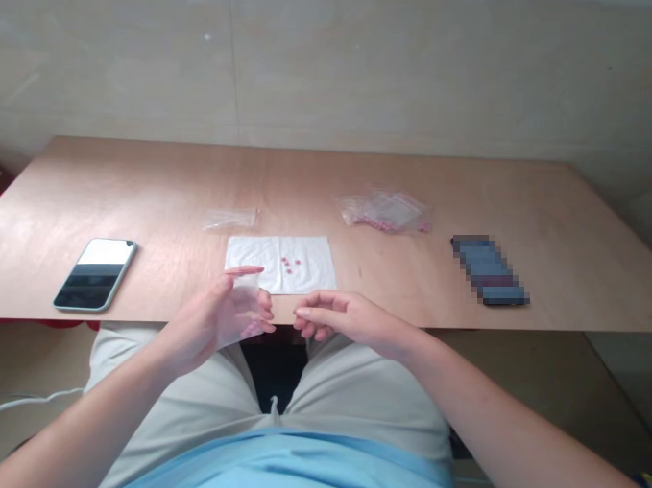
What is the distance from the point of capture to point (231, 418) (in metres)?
0.39

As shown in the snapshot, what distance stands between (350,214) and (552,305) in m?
0.37

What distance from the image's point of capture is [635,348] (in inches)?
39.75

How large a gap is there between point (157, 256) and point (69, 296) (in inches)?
5.30

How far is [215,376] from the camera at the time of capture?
43.0cm

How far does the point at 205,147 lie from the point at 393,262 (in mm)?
526

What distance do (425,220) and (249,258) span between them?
35.3 cm

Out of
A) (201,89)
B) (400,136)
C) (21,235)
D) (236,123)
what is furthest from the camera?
(400,136)

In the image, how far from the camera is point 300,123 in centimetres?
63.9

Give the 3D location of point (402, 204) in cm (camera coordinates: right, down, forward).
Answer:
(14.7, -10.3, 62.9)

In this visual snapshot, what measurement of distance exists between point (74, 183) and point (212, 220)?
295 millimetres

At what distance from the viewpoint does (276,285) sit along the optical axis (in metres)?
0.48

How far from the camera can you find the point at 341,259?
1.756 ft

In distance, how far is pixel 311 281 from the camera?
1.633ft

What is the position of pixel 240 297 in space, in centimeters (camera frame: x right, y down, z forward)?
(-10.1, 8.2, 36.0)

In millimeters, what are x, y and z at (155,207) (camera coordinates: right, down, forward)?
(-310, -89, 536)

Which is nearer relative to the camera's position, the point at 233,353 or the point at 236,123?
the point at 233,353

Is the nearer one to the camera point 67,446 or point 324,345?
point 67,446

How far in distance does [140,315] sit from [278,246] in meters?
0.25

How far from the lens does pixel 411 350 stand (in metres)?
0.33

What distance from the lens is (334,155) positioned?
0.73 meters

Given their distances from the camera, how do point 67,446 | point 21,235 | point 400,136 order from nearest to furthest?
point 67,446
point 21,235
point 400,136
